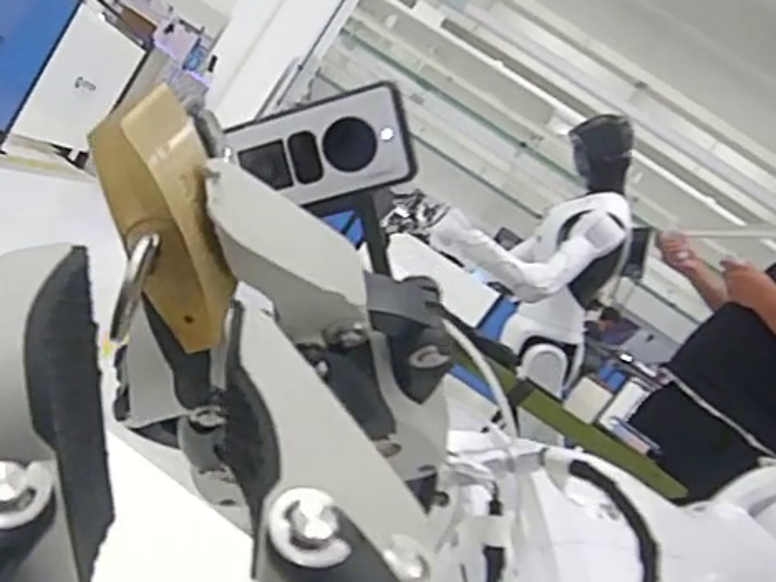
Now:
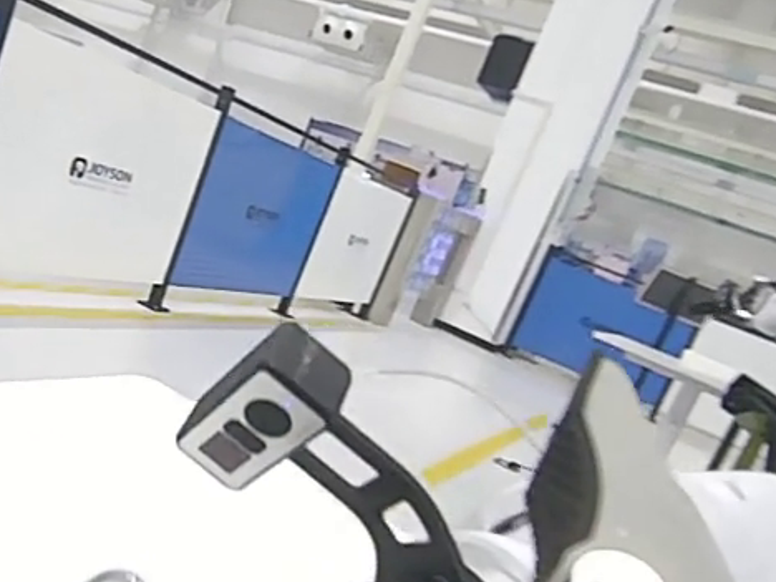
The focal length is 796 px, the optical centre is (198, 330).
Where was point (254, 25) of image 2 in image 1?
out of view
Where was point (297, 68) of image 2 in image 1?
out of view
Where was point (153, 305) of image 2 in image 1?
out of view
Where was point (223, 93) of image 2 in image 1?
out of view
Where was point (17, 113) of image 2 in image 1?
out of view
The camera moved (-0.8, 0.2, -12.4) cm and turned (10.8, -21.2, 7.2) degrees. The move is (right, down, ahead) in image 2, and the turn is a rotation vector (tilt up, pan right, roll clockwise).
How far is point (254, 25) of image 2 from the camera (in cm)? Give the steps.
In image 1: out of view, so can't triangulate
Depth by eye: about 700.6 cm
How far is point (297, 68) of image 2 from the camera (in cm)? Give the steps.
In image 1: out of view, so can't triangulate
Depth by eye: about 679.6 cm
